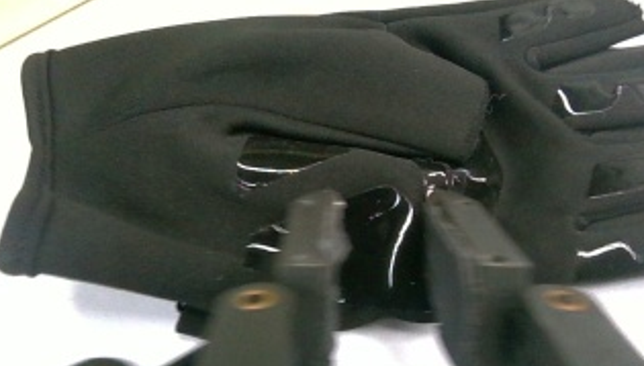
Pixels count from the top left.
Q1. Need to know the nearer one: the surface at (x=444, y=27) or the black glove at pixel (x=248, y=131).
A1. The black glove at pixel (x=248, y=131)

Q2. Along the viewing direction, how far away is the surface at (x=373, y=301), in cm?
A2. Around 9.0 cm

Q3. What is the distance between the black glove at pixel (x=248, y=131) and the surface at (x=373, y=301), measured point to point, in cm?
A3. Around 4.6 cm

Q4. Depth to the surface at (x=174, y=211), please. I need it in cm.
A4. Around 9.2 cm

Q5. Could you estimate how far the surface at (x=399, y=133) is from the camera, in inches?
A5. Around 4.0 in

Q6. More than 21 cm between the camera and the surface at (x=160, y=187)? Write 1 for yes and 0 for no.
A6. 0

